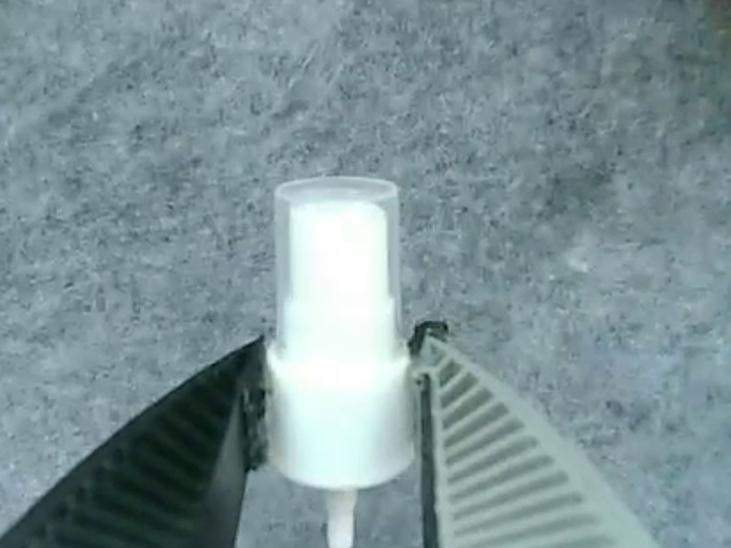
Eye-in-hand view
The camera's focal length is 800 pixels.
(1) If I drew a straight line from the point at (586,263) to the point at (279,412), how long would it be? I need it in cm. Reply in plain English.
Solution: In the real scene, the point at (586,263) and the point at (279,412) are separated by 7.4 centimetres, point to point.
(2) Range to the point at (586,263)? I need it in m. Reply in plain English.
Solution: From the viewpoint of this photo, the point at (586,263) is 0.165 metres away.
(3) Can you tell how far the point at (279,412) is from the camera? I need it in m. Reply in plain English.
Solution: The distance between the lens and the point at (279,412) is 0.125 metres.
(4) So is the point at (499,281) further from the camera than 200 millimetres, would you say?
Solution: no
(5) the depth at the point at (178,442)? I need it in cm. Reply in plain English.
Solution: In this image, the depth of the point at (178,442) is roughly 10.6 centimetres.
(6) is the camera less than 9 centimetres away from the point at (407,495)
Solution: no
